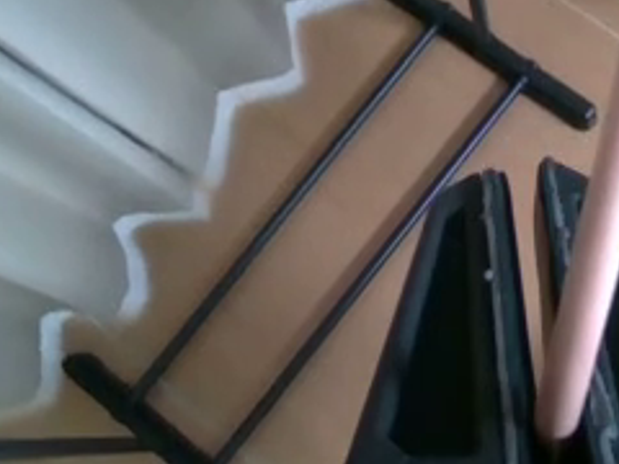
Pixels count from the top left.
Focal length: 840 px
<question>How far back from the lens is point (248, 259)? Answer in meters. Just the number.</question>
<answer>1.30</answer>
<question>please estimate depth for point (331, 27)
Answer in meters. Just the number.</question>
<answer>1.36</answer>
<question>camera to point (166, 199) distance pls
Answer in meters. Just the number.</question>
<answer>1.27</answer>
